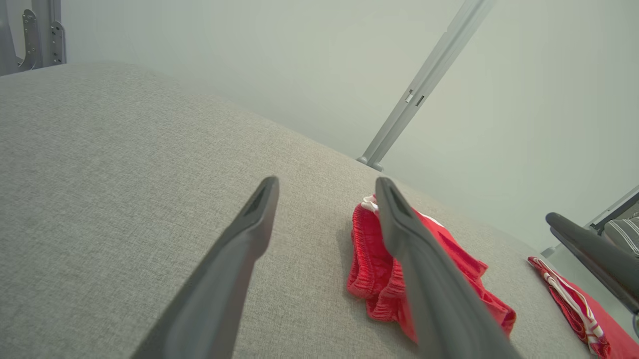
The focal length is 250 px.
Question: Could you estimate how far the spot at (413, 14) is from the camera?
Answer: 0.585 m.

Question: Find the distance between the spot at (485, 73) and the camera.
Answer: 0.661 m.

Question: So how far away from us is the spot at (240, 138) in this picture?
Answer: 0.333 m.

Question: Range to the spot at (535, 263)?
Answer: 0.444 m.

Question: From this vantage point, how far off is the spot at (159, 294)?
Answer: 0.158 m.

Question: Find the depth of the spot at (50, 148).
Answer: 0.196 m.

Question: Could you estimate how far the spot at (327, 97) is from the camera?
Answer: 0.702 m.

